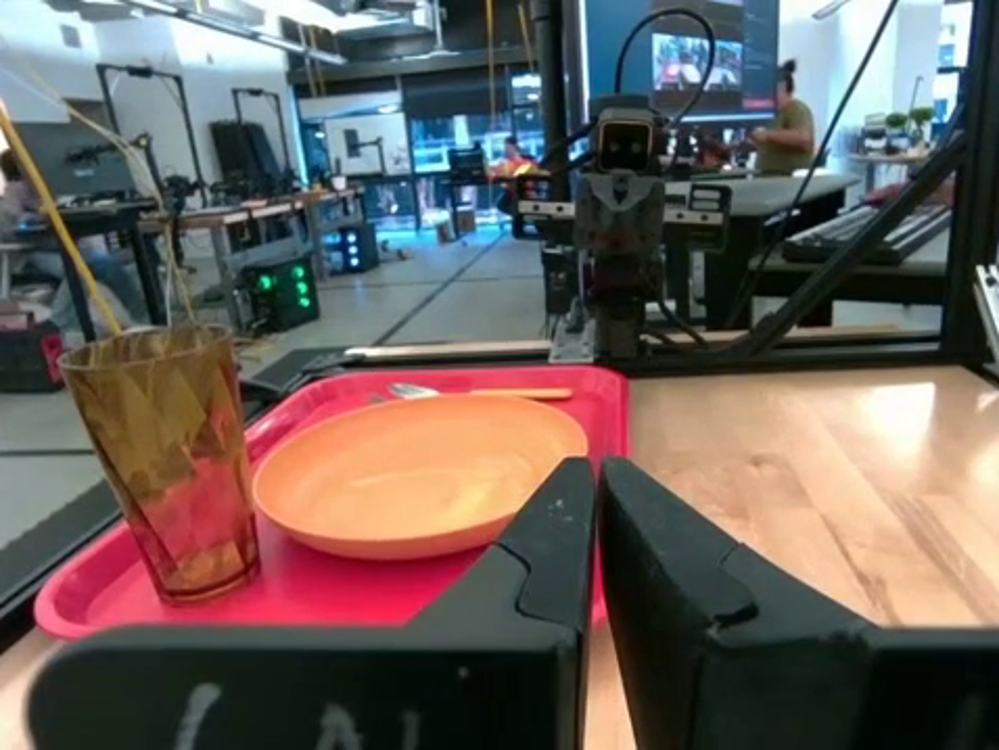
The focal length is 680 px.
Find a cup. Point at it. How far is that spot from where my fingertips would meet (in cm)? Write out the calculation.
Where the fingertips would meet: at (599, 498), depth ~ 11.0 cm
Cup: at (151, 381), depth ~ 35.7 cm
Ahead = object depth - fingertip depth = 35.7 - 11.0 = 24.7 cm
Right of the fingertips ~ -21.5 cm
Down from the fingertips ~ -1.8 cm
Distance = sqrt(ahead**2 + right**2 + down**2) = sqrt(24.7**2 + (-21.5)**2 + (-1.8)**2) = 32.8 cm
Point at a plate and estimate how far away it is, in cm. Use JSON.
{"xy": [398, 481], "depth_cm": 53.4}
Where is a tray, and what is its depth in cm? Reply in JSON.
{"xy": [314, 590], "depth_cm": 41.0}
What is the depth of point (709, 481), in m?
0.51
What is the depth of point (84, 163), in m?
4.29
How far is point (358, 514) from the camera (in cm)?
48.6
